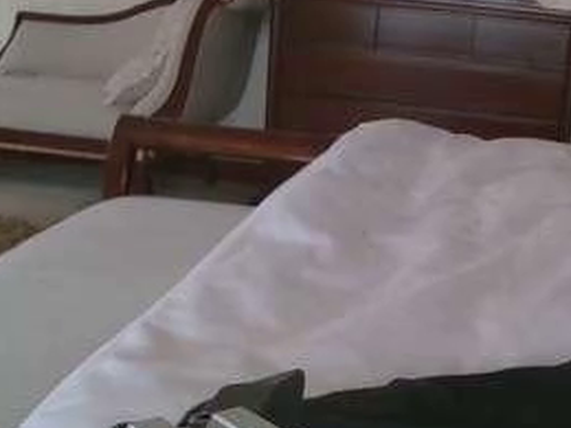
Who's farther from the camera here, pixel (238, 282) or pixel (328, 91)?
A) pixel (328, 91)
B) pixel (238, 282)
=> A) pixel (328, 91)
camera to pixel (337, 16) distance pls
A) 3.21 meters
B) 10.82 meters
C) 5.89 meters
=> A) 3.21 meters
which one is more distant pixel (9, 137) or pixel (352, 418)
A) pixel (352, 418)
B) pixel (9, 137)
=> B) pixel (9, 137)
